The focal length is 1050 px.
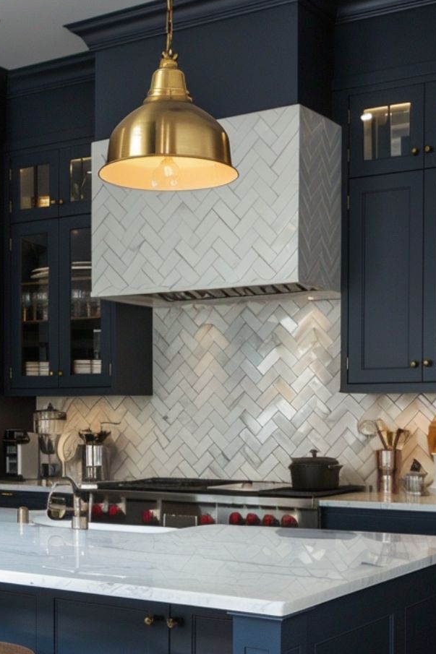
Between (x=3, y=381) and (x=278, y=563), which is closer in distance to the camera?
(x=278, y=563)

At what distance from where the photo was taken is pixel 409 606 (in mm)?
2783

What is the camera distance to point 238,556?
2.81 metres

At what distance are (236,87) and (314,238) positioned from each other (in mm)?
801

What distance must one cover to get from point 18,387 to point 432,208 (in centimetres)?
249

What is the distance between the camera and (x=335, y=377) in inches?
207

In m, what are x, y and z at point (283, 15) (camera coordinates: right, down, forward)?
(0.28, -1.36, 4.86)

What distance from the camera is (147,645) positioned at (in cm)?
271

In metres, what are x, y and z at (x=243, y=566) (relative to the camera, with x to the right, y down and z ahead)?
(0.07, 0.60, 2.62)

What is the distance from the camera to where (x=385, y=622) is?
2.64 meters

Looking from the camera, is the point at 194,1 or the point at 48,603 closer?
the point at 48,603

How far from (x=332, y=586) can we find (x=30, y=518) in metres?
1.60

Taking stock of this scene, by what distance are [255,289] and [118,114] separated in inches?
44.3

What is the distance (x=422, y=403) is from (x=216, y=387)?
3.68 ft

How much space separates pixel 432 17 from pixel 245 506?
2.34 meters

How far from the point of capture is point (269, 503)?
4651 mm

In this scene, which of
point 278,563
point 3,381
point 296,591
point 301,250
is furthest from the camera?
point 3,381

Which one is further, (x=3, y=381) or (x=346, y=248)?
(x=3, y=381)

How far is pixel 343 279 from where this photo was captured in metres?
5.06

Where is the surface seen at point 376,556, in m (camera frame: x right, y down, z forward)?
(0.42, 0.61, 2.80)

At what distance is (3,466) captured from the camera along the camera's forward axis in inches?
235

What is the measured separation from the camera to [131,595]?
90.6 inches

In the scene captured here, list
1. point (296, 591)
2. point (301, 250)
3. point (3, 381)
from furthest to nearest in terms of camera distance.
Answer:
point (3, 381) > point (301, 250) > point (296, 591)
